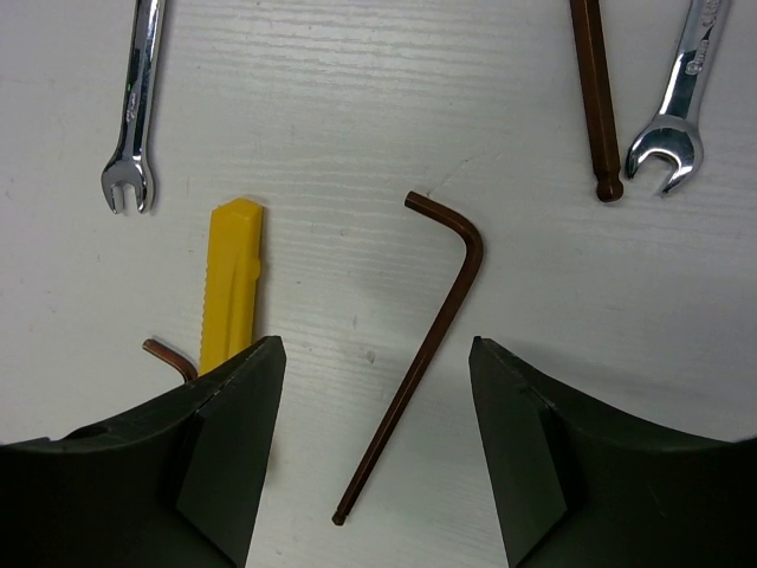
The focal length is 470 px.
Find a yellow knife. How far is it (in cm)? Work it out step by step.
Pixel: (227, 290)
Edge pixels: (205, 285), (257, 289)
Apparent size = sqrt((257 - 205)**2 + (289 - 285)**2) = 52 px
Real size ~ 2.2 cm
Distance from the camera = focal length * real size / apparent size = 470 * 2.2 / 52 = 19.9 cm
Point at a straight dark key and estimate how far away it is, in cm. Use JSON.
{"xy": [594, 96], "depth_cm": 14.0}
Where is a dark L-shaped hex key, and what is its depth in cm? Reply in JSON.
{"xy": [431, 340], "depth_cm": 17.3}
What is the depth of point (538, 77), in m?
0.148
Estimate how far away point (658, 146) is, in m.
0.140
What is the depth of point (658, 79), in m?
0.139
